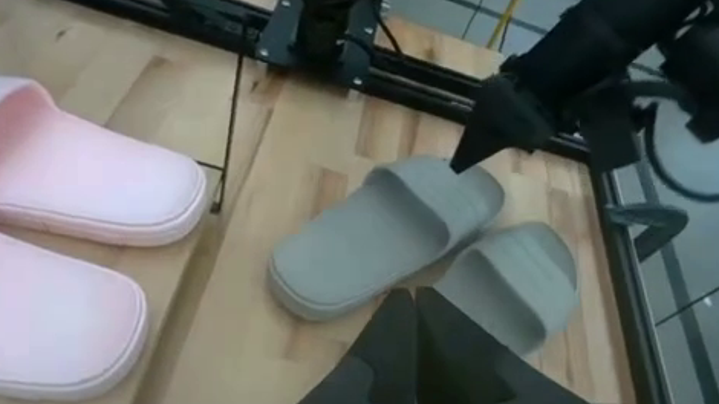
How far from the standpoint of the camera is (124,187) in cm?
34.0

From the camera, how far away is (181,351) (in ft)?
1.172

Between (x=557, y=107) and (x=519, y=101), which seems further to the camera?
(x=557, y=107)

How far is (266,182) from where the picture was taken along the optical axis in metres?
0.474

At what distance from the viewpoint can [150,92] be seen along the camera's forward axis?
0.504 metres

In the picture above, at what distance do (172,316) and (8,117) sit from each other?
0.172m

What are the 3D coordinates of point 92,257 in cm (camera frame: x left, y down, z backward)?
(18.1, 3.8, -33.6)

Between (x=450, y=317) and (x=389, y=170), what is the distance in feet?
1.176

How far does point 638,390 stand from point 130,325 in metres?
0.422

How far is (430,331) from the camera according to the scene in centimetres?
8.3

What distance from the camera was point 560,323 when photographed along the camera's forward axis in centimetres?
39.2

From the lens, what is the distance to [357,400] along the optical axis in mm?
58

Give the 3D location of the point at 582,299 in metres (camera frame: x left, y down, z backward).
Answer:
(-0.223, 0.097, -0.485)

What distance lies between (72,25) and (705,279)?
219.2 cm

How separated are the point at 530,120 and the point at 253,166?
0.884 feet

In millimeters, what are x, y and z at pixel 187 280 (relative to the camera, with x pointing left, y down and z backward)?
(136, 63, -392)

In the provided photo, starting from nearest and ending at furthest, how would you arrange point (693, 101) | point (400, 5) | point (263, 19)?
point (693, 101)
point (263, 19)
point (400, 5)

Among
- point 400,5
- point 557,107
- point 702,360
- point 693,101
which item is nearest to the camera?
point 693,101

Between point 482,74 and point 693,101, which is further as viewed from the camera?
point 482,74

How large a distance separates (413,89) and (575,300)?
30.9cm

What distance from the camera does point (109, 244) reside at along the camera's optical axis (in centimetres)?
34.4

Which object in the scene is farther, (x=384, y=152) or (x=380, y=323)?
(x=384, y=152)

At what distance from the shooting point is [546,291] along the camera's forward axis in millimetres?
403
